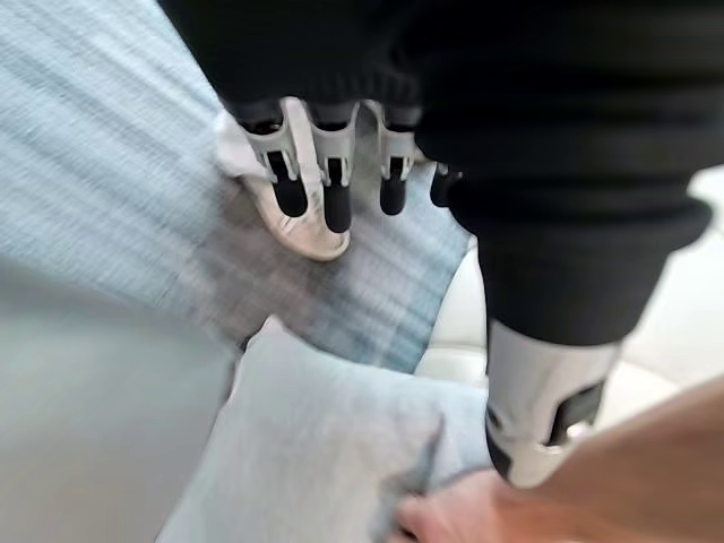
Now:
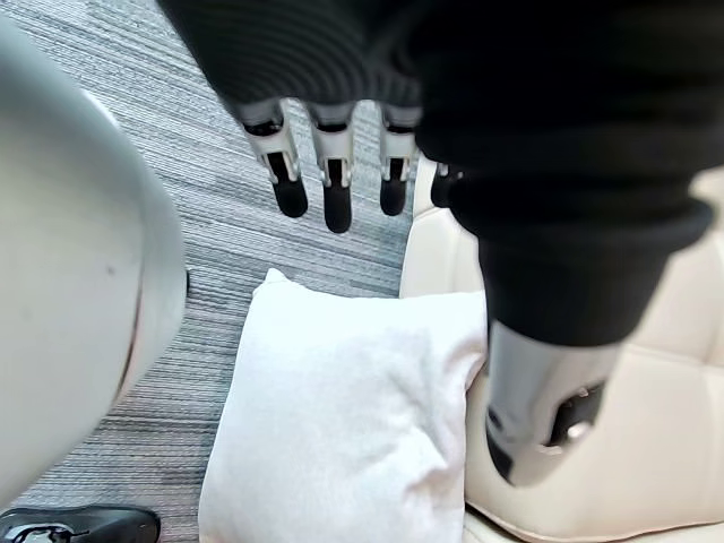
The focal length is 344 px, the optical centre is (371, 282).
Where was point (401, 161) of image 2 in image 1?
on the gripper
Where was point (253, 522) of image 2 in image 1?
[223, 501]
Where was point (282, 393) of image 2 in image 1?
[300, 361]
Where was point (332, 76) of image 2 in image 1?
on the gripper
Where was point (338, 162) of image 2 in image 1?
on the gripper
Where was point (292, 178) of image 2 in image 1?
on the gripper
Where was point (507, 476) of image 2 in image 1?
on the gripper
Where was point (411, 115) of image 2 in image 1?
on the gripper
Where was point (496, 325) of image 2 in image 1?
on the gripper
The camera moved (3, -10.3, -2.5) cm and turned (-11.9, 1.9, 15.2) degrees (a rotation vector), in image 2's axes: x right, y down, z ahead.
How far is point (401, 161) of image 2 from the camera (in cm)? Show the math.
Match in image 1: it moves with the camera, so can't triangulate
Estimated depth ≈ 15.5 cm
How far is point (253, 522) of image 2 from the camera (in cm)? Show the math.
Match in image 1: (223, 501)
Lens distortion: small
With the camera's turn undone = (223, 501) rotated by (11.9, -1.9, -15.2) degrees = (274, 442)
Shift in y = 442 - 522 = -80 px
Pixels from centre = 442 - 282 = 160 px
Depth = (focal length * move down - pixels from centre * move ahead) / shift = (344 * (-10.3) - 160 * (-2.5)) / (-80) = (-3543.2 - (-400)) / (-80) = -3143.2 / (-80) = 39.3 cm
